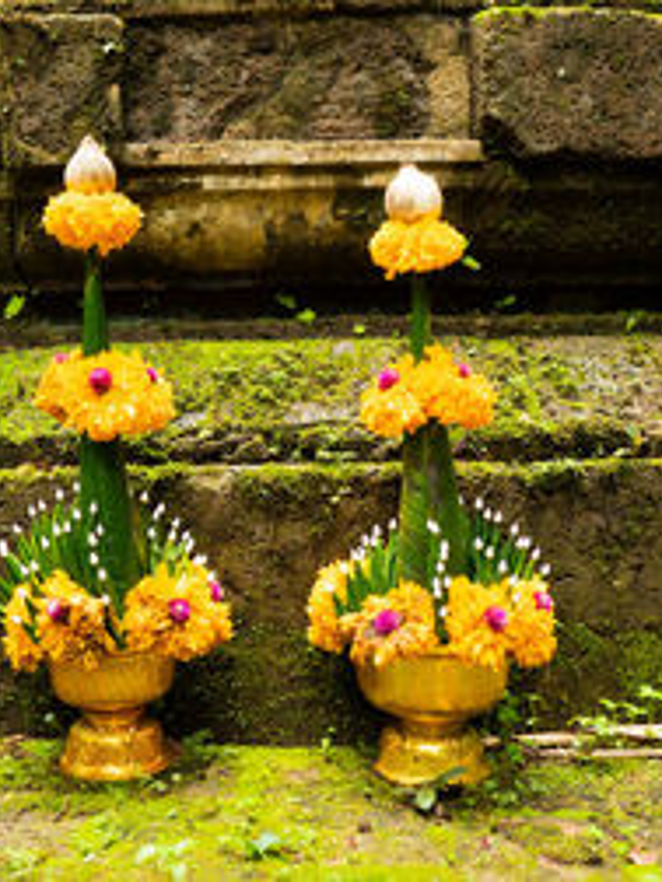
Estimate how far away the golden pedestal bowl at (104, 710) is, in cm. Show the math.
Edge pixels: (46, 667), (176, 666)
Real size ≈ 24.9 cm
Size in pixels = sqrt((176 - 46)^2 + (667 - 666)^2) = 130 px
Focal length ≈ 1080 px
Distance from the camera = focal length * real size / size in pixels = 1080 * 24.9 / 130 = 206.9 cm
